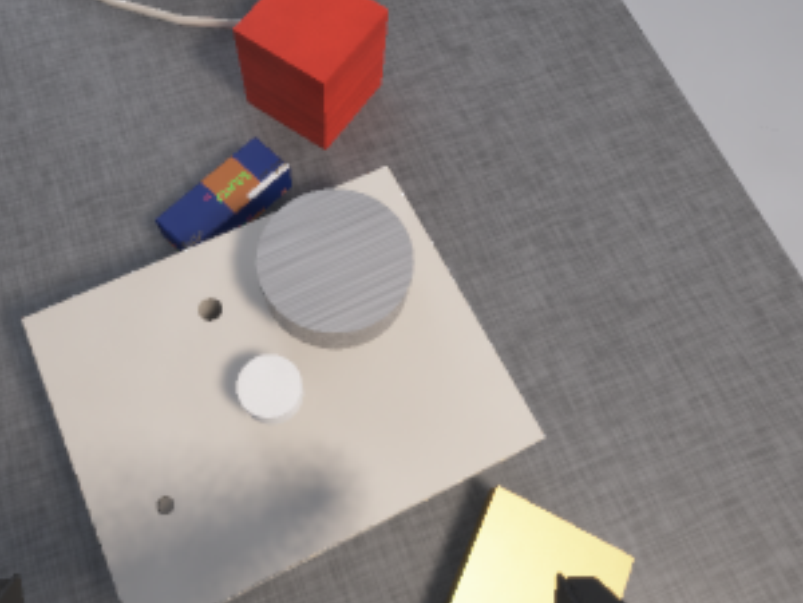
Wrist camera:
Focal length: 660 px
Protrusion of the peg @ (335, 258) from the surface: 17 millimeters
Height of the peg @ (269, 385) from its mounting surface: 11 millimeters
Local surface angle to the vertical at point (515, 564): 77 deg
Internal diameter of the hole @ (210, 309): 8 millimeters
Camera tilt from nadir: 22 deg
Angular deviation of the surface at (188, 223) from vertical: 89 deg
